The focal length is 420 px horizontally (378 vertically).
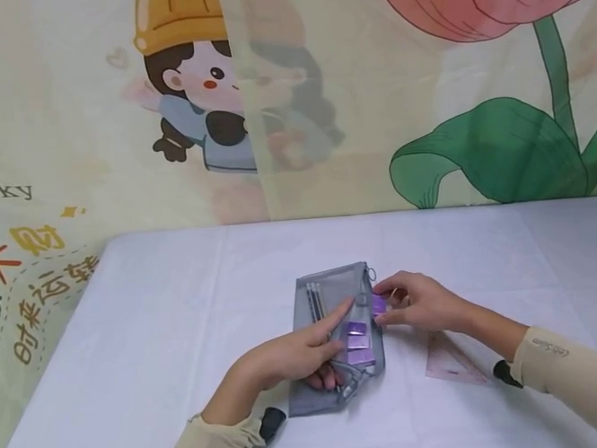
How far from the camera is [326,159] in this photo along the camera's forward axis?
653 mm

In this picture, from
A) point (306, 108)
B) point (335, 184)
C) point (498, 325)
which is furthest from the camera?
point (335, 184)

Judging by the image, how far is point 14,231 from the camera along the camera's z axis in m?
0.697

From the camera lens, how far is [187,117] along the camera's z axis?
24.23 inches

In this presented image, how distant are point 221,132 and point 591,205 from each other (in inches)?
26.33

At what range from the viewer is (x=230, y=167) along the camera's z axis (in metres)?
0.674

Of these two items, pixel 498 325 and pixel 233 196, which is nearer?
pixel 498 325

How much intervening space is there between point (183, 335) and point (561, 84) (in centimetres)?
64.7

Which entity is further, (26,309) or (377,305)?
(26,309)

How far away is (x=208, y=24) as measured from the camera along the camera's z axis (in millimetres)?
502

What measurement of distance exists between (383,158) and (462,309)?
0.942ft

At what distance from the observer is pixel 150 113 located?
626mm

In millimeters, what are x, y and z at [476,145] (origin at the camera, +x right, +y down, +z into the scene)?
(272, -134, 613)

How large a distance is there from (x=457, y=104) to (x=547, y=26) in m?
0.145

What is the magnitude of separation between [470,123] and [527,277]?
0.273 m

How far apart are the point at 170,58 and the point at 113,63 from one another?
0.242 ft

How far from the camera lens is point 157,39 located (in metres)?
0.534

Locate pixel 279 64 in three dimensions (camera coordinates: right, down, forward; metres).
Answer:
(-0.024, -0.222, 0.525)

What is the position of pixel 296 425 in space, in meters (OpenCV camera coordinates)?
(0.000, 0.259, 0.508)

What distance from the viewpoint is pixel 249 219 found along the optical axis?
783 millimetres

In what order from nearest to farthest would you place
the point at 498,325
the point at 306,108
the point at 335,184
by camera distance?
the point at 498,325, the point at 306,108, the point at 335,184

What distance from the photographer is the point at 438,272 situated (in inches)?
25.27

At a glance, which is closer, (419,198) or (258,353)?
(258,353)
